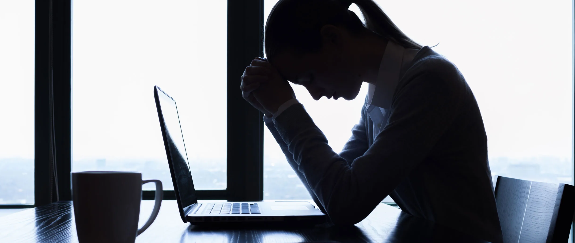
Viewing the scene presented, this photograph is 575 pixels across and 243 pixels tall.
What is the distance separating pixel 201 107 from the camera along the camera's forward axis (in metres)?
1.77

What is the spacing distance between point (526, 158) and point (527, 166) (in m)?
0.04

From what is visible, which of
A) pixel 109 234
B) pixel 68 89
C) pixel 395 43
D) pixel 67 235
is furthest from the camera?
pixel 68 89

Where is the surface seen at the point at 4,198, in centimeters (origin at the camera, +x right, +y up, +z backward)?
(-125, -34, -170)

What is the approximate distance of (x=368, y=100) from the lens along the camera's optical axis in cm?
101

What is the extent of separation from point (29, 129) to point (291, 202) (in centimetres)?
134

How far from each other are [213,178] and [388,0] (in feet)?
3.90

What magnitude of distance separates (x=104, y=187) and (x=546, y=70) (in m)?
2.22

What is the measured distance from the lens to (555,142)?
196 cm

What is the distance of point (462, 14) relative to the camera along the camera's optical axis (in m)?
1.88

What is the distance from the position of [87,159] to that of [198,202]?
0.68 metres

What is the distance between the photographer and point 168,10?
70.5 inches

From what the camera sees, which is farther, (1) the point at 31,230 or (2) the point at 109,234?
(1) the point at 31,230

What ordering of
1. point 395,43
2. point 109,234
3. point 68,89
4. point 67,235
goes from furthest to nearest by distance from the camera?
point 68,89 → point 395,43 → point 67,235 → point 109,234

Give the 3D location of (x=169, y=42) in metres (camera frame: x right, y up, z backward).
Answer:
(-0.55, 0.36, -1.78)

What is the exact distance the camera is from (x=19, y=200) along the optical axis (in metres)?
1.71

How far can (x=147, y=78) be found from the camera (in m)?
1.75

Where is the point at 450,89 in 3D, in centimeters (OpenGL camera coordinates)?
(32, 6, -76)

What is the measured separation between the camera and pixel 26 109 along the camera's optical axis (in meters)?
1.70

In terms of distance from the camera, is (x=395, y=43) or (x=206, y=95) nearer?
(x=395, y=43)

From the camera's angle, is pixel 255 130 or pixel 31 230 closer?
pixel 31 230

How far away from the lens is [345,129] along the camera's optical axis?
1.77 metres

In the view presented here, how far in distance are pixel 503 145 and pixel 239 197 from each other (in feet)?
4.34
